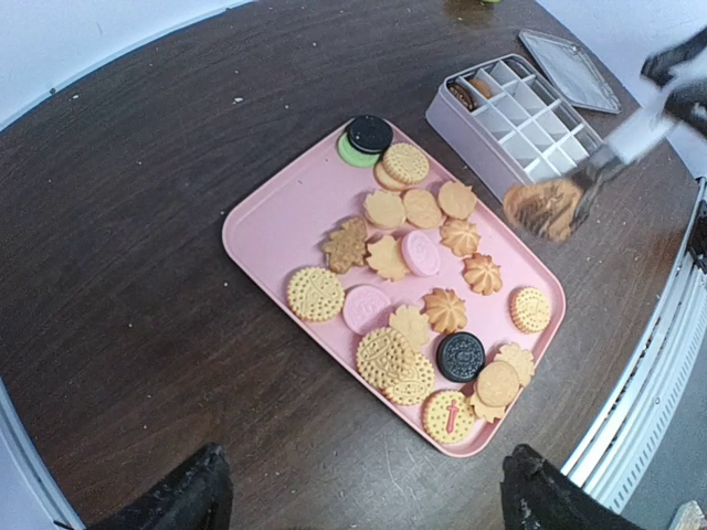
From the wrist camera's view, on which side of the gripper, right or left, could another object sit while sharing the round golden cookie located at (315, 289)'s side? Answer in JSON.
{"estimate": "left"}
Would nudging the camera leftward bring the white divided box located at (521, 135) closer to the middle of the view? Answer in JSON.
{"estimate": "no"}
